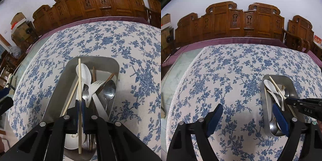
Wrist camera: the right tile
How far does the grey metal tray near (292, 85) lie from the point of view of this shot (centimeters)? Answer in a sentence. Relative to the camera, the grey metal tray near (292, 85) sits at a depth of 23.9 cm.
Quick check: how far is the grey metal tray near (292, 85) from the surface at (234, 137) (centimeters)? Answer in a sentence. Taking depth into account, the grey metal tray near (292, 85) and the surface at (234, 137) are 27.0 cm apart.
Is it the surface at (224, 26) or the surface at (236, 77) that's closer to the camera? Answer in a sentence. In the depth comparison of the surface at (224, 26) and the surface at (236, 77), the closer one is the surface at (236, 77).
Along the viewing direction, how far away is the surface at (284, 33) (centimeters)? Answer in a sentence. The z-distance from the camera to the surface at (284, 33) is 94.2 cm.
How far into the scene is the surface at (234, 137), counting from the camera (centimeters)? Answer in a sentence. The image puts the surface at (234, 137) at a depth of 17.6 cm.
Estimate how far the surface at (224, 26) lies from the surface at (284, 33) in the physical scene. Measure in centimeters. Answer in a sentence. Taking depth into account, the surface at (284, 33) and the surface at (224, 26) are 98.9 cm apart.
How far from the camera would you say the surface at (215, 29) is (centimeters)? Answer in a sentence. In camera coordinates, the surface at (215, 29) has a depth of 99.9 cm.
